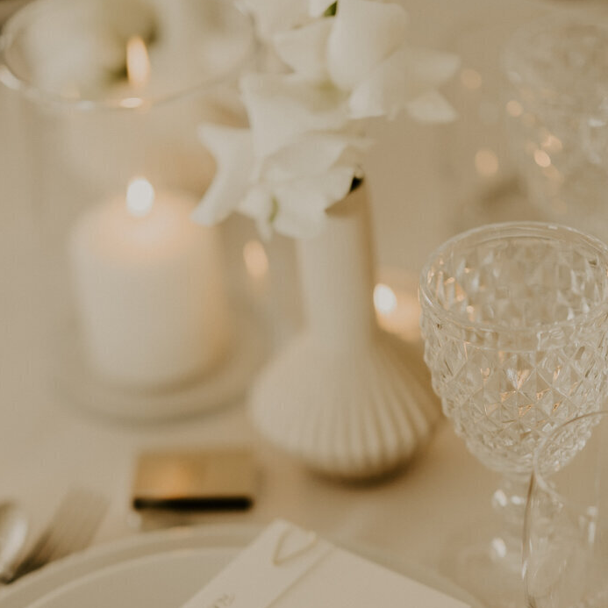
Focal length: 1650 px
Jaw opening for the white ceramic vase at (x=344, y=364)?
8 centimeters.
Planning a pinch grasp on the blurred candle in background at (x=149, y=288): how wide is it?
8 centimeters.
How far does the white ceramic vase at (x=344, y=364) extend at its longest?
13 centimeters.
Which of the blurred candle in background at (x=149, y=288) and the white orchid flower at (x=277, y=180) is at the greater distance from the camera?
The blurred candle in background.
